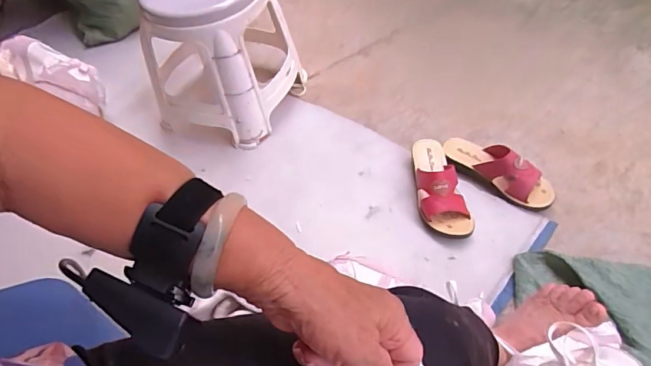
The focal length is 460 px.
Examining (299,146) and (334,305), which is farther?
(299,146)

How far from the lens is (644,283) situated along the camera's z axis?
74.4 cm

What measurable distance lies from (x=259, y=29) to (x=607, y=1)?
0.980 m

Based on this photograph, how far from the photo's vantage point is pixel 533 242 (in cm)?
82.1

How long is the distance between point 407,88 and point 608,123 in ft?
1.450

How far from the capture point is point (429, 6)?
1.362 meters

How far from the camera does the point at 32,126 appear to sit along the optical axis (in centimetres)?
26.0

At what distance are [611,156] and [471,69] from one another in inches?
13.96

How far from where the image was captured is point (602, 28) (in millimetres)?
1209

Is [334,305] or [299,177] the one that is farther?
[299,177]

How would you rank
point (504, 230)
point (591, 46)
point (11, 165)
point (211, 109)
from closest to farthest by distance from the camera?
point (11, 165), point (504, 230), point (211, 109), point (591, 46)

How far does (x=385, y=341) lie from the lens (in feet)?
0.953

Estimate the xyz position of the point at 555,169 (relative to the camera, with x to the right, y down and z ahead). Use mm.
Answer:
(463, -27, 921)

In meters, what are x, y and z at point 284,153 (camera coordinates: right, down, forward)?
(-0.092, -0.066, 1.016)

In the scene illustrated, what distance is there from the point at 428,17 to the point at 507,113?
18.11 inches

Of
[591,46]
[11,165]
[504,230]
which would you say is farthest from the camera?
[591,46]

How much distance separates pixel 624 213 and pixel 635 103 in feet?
1.055

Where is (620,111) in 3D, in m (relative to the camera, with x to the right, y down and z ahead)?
(0.656, -0.159, 1.020)

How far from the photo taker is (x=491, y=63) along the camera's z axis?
1089 millimetres

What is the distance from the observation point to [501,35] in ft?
4.018

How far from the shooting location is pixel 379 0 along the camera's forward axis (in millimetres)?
1334

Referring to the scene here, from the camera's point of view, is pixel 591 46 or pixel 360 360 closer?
pixel 360 360

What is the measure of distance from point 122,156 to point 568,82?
1.050m
